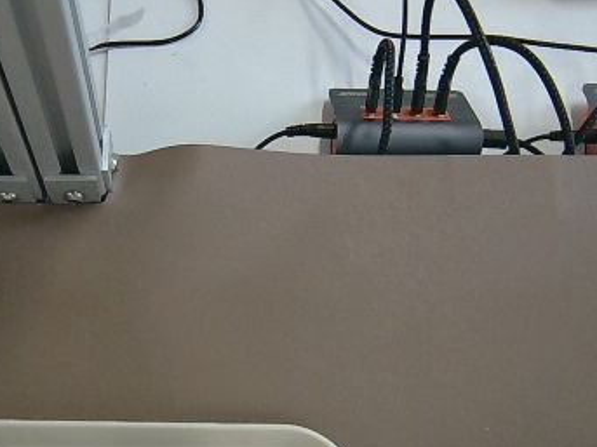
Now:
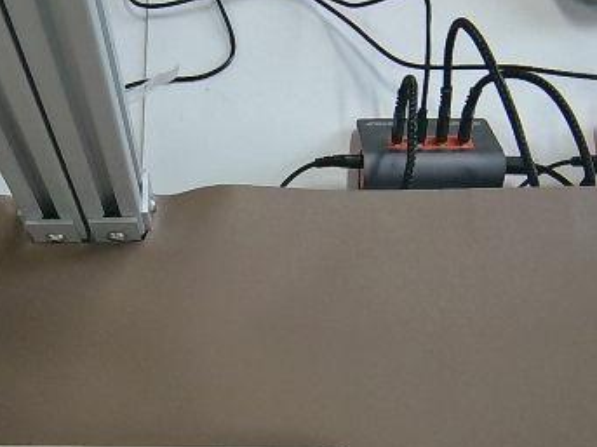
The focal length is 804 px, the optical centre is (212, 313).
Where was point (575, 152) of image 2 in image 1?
[554, 125]
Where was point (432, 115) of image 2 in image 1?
[407, 86]
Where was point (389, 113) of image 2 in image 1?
[362, 83]
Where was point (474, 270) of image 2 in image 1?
[454, 239]
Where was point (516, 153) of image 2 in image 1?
[494, 124]
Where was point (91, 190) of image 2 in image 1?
[47, 145]
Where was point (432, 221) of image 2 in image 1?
[410, 188]
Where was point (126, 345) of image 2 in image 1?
[83, 313]
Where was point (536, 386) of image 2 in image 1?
[518, 361]
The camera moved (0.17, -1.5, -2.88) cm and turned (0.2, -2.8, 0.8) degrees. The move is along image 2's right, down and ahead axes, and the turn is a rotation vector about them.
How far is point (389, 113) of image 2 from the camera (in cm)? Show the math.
Same point in image 1: (362, 83)
Lens distortion: small
Corrected for the turn = (362, 83) rotated by (-0.2, 2.8, -0.8) degrees = (400, 81)
Disparity in y = 81 - 113 = -32 px
Pixels from centre = 81 - 313 = -232 px
Depth = (focal length · move down - pixels from centre · move ahead) / disparity = (804 · (-1.5) - (-232) · (-2.88)) / (-32) = (-1206 - 668.16) / (-32) = -1874.16 / (-32) = 58.6 cm
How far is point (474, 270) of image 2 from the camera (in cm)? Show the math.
Same point in image 1: (454, 239)
Lens distortion: small
Corrected for the turn = (454, 239) rotated by (-0.2, 2.8, -0.8) degrees = (496, 237)
Disparity in y = 237 - 270 = -33 px
Pixels from centre = 237 - 313 = -76 px
Depth = (focal length · move down - pixels from centre · move ahead) / disparity = (804 · (-1.5) - (-76) · (-2.88)) / (-33) = (-1206 - 218.88) / (-33) = -1424.88 / (-33) = 43.2 cm
